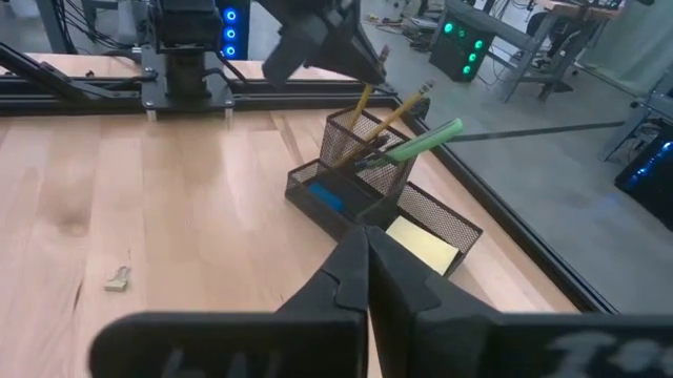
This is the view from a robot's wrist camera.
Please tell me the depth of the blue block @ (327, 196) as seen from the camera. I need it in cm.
40.8

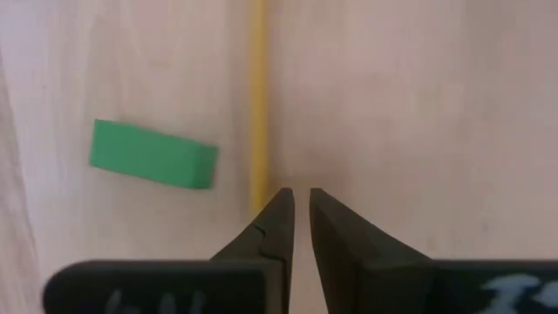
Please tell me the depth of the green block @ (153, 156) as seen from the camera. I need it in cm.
11.4

